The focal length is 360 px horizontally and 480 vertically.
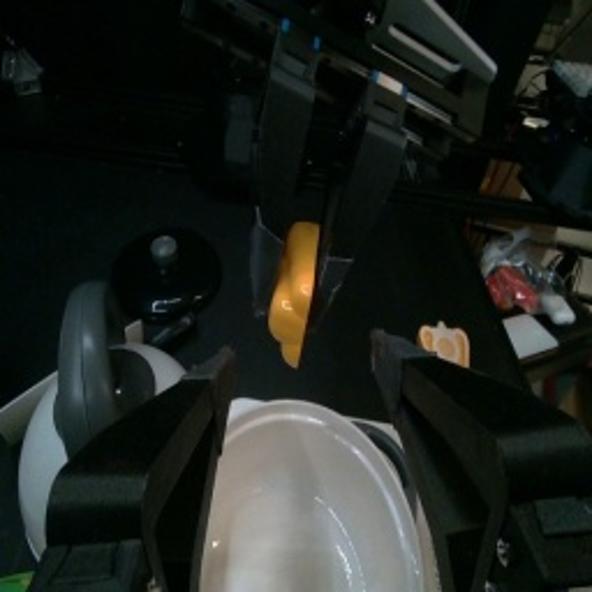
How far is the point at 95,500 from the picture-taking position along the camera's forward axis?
2.71 inches

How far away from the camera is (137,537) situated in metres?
0.07

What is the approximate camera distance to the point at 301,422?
0.21 m

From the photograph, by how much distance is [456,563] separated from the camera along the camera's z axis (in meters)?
0.10

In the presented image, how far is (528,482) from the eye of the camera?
0.234 feet

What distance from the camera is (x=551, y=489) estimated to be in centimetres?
7.2

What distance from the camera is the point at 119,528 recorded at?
0.07 m

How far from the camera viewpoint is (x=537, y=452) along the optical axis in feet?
0.24

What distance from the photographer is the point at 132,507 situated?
0.225 ft
